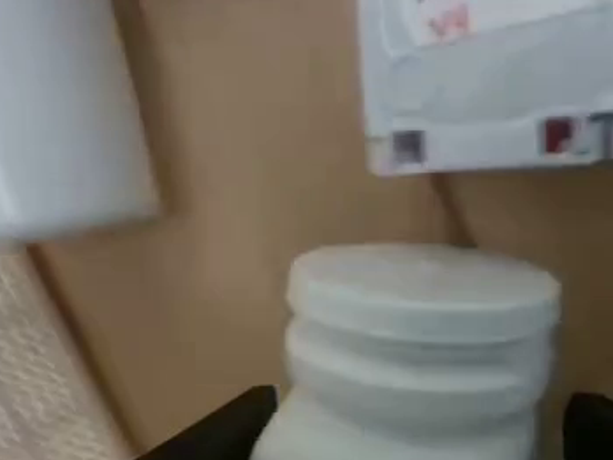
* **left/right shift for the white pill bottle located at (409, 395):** left by 0.2 inches
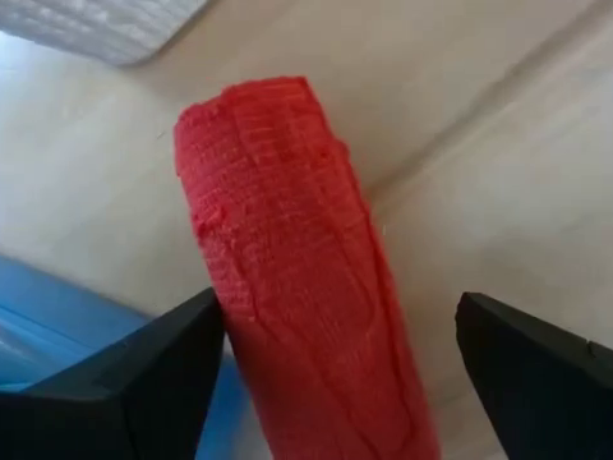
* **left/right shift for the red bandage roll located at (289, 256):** left by 0.5 inches
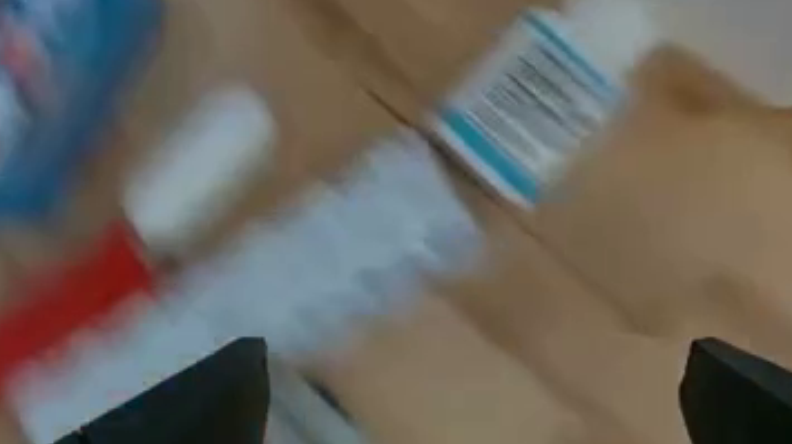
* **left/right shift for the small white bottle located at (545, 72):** right by 1.5 inches
